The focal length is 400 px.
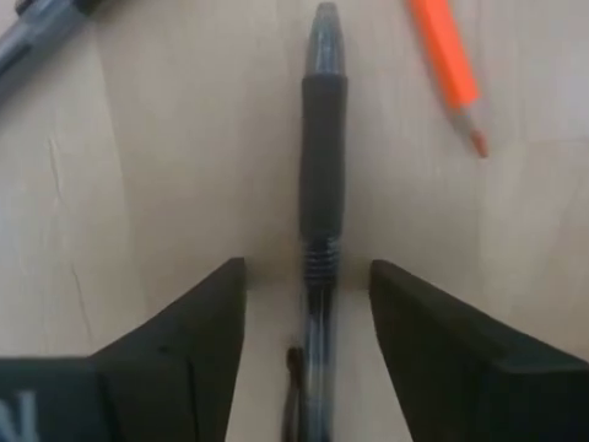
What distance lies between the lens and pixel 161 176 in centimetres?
10.4

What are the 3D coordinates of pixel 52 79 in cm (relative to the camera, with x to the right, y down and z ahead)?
(-6.2, -3.6, 9.8)

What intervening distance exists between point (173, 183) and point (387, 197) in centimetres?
5.6

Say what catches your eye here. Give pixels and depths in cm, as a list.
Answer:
- black pen (322, 184): 10.1 cm

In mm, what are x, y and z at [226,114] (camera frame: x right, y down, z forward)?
(-17, -27, 101)

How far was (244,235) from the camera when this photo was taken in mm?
107

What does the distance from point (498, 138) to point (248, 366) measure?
9.1 cm

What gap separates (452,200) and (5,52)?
0.12m

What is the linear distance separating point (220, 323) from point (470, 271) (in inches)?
2.78

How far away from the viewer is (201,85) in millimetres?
99

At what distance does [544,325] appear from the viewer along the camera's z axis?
0.11 meters

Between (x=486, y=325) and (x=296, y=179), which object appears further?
(x=296, y=179)

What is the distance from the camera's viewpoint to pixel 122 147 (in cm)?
10.2

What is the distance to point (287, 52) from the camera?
0.10 meters

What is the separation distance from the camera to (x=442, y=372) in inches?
2.96

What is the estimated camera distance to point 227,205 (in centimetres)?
10.6
